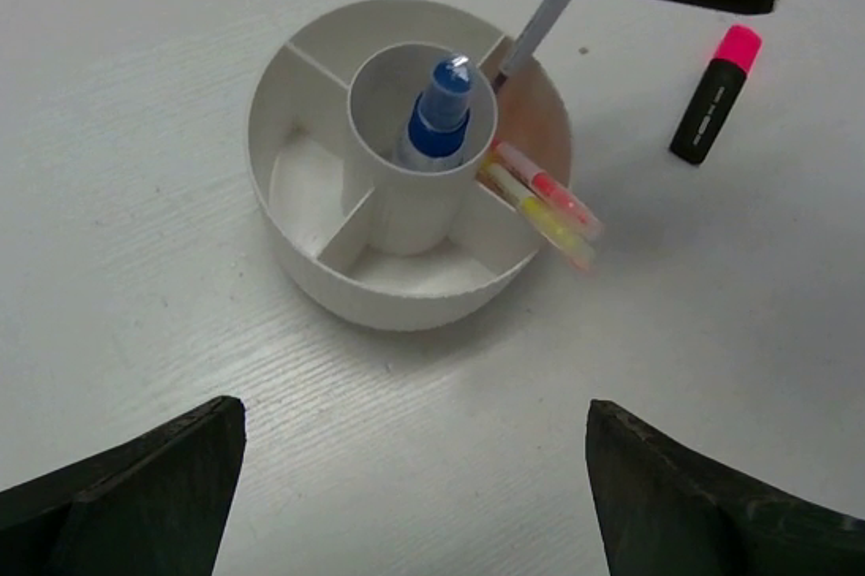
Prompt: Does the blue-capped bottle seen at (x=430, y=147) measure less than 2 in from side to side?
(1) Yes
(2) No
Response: 1

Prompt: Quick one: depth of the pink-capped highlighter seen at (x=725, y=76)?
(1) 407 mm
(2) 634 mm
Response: 1

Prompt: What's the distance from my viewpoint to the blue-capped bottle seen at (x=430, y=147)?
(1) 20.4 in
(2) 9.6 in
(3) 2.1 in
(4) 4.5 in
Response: 2

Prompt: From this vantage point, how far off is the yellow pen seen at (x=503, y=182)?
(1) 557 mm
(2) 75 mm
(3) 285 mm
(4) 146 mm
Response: 3

